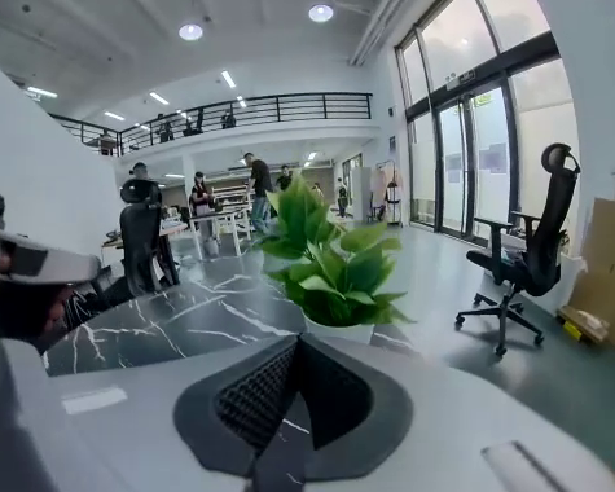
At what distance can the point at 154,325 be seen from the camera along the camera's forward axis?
1.229ft

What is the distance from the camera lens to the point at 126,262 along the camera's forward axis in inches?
36.25

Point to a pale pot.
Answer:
(337, 330)

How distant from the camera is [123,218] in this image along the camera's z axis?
33.08 inches

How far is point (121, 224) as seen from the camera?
83.7 cm

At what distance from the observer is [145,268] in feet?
3.56
